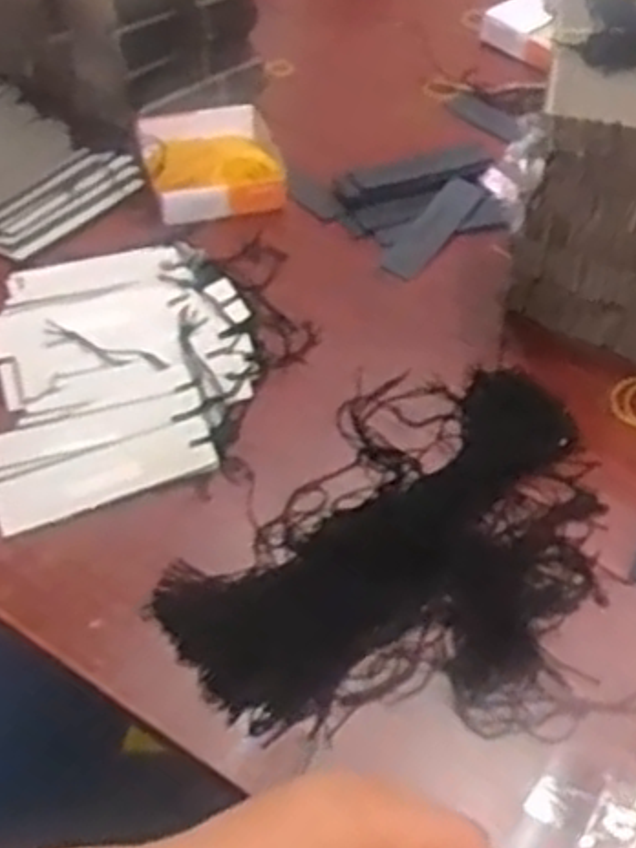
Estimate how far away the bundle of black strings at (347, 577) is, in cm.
66.9
